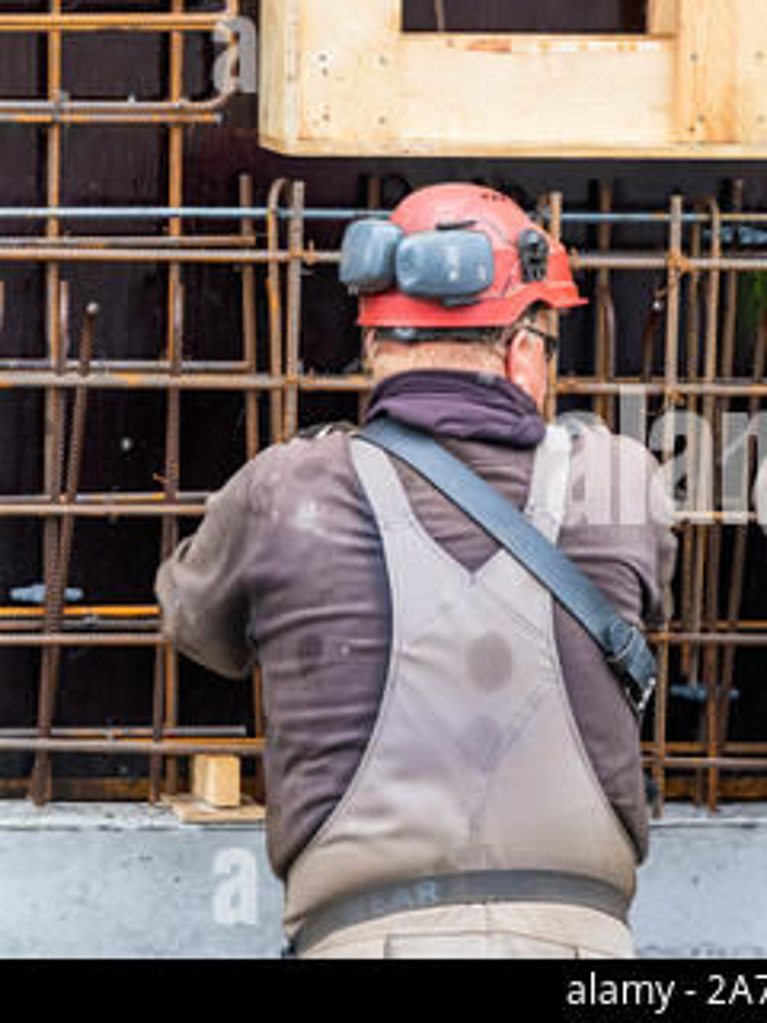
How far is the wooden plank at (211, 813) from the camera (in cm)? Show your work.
Opposite edges: (159, 805), (264, 815)
Real size ≈ 27.5 cm
Apparent size = √((264 - 159)² + (815 - 805)²) = 105 px
Focal length ≈ 4930 px
Distance = focal length · real size / apparent size = 4930 · 27.5 / 105 = 1291.2 cm
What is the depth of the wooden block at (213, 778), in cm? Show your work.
Opposite edges: (216, 754), (216, 808)
Real size ≈ 14.3 cm
Apparent size = 808 - 754 = 54 px
Distance = focal length · real size / apparent size = 4930 · 14.3 / 54 = 1305.5 cm
